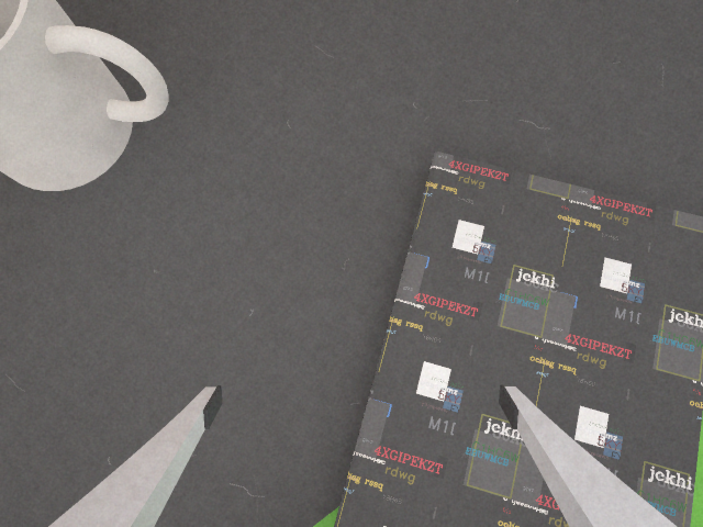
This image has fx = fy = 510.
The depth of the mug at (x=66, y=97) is nine inches.
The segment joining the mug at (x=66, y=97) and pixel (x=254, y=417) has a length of seven inches.
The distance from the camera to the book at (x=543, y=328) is nine inches.
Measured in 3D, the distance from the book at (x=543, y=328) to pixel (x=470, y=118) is five inches.
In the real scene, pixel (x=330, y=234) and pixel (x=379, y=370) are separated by three inches, point to point.
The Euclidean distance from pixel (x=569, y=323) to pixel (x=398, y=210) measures four inches.
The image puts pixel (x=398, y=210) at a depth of eleven inches.
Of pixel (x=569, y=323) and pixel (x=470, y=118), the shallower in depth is pixel (x=569, y=323).
